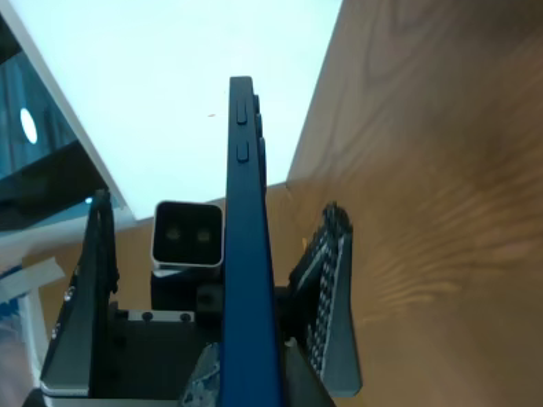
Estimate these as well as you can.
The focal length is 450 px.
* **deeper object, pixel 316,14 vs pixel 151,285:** Pixel 316,14.
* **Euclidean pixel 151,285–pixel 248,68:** 16.4 in.
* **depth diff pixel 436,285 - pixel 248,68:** -4.0 in.
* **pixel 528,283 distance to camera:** 14.3 in.
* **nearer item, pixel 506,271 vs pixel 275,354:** Pixel 275,354.
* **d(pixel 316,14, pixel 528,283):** 14.8 in.
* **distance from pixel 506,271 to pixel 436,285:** 4.8 in.
